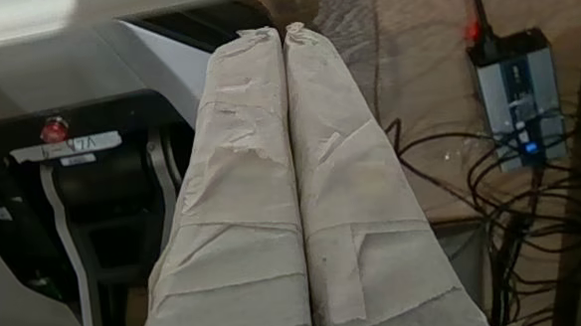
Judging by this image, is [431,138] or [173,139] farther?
[431,138]

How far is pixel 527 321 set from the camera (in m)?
1.166

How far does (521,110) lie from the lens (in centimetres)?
90.9

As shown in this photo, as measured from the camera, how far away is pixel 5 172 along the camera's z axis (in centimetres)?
75.0

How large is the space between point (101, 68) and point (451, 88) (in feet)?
1.743

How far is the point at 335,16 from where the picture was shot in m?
0.854

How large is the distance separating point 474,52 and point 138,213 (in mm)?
493

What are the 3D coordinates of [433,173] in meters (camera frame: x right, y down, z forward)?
(0.214, 0.013, 1.010)

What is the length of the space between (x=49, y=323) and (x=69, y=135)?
1.215 feet

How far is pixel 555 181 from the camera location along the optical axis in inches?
40.11

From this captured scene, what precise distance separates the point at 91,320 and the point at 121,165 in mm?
197

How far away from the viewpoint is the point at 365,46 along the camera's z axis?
887 millimetres

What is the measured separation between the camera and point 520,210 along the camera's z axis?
1035 millimetres

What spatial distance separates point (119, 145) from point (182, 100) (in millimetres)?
107

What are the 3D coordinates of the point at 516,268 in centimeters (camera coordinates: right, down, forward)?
(35.6, 16.4, 108.5)

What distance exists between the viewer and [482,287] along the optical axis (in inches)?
42.51

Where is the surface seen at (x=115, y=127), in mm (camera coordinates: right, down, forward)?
(-185, -38, 662)

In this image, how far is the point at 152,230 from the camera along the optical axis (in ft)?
2.512

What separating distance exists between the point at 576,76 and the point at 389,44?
27.4 centimetres
